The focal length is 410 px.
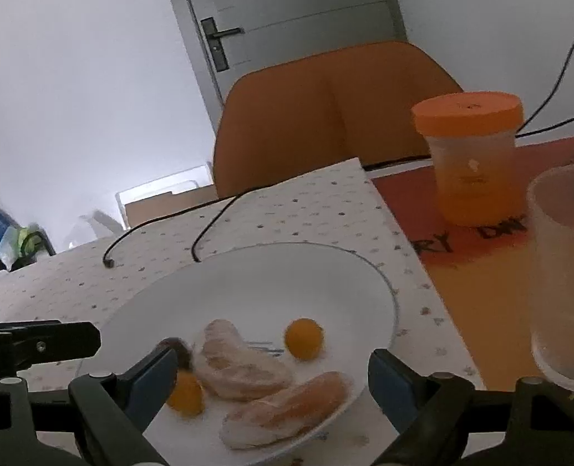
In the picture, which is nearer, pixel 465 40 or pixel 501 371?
pixel 501 371

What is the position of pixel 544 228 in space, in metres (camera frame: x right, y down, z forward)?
(0.109, -0.004, 0.152)

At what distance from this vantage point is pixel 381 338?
0.201 metres

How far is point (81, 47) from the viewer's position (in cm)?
149.5

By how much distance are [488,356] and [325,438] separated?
0.105m

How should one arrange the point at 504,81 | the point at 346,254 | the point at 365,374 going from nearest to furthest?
the point at 365,374 < the point at 346,254 < the point at 504,81

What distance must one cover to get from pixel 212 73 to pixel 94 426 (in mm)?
1681

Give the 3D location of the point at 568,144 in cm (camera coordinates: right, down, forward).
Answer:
(37.7, -12.4, 45.5)

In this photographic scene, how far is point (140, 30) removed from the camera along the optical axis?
149.3 cm

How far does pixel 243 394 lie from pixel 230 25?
159.2 centimetres

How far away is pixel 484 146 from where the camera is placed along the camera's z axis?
0.304 metres

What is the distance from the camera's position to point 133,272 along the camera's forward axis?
44.1 cm

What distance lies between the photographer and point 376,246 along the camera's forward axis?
348 millimetres

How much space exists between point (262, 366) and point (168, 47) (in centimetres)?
161.9

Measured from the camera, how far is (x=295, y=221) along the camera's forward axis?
1.451ft

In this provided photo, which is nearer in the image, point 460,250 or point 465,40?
point 460,250

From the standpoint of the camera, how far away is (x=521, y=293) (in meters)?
0.252

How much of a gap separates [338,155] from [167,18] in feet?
3.931

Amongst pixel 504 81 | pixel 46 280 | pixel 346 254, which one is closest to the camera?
pixel 346 254

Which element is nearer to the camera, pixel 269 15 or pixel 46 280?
pixel 46 280

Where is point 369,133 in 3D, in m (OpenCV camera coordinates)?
(0.148, -0.179, 0.724)

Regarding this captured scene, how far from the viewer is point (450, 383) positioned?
8.8 centimetres

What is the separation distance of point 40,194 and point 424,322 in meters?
1.981
